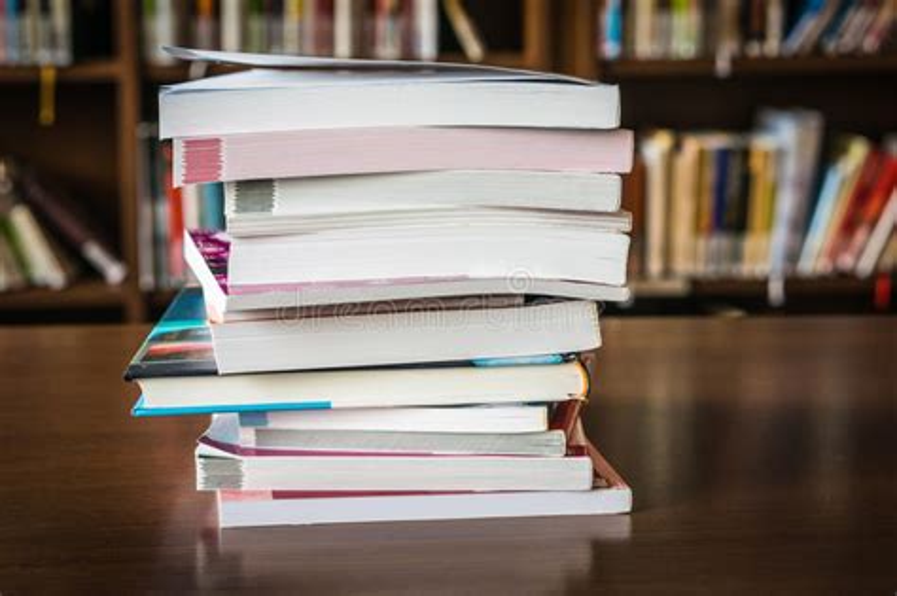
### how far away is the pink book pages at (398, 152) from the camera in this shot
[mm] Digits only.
1100

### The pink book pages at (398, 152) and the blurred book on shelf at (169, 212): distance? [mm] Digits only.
1912

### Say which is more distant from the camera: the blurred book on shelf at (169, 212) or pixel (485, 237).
blurred book on shelf at (169, 212)

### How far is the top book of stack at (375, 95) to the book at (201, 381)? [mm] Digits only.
171

